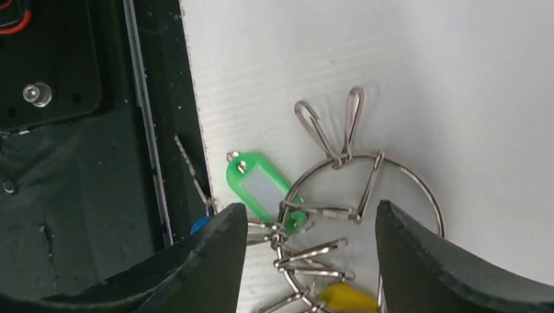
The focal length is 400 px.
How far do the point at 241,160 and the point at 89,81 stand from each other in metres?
0.095

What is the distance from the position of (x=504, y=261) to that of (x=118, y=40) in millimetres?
235

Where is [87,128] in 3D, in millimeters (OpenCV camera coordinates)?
(-105, -15, 232)

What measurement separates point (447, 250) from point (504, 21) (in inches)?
5.70

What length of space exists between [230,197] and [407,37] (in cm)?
12.2

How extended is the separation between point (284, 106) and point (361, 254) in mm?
85

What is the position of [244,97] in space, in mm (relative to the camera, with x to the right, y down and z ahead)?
(-16, -31, 211)

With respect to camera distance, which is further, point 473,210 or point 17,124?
point 17,124

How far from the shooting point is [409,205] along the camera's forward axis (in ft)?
0.629

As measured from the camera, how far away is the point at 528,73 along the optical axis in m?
0.181

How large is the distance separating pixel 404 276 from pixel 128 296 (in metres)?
0.064

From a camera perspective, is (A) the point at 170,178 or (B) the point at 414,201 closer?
(B) the point at 414,201

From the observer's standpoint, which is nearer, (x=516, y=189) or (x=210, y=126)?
(x=516, y=189)

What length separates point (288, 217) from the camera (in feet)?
0.662

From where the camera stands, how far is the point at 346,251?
0.198 metres

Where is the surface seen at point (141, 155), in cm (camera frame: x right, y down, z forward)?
(-7.5, 0.0, 22.9)

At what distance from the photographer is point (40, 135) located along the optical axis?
0.773ft

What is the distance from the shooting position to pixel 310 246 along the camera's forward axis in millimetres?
202

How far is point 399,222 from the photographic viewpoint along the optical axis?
116 millimetres

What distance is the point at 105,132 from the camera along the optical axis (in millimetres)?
230

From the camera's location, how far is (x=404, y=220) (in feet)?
0.387
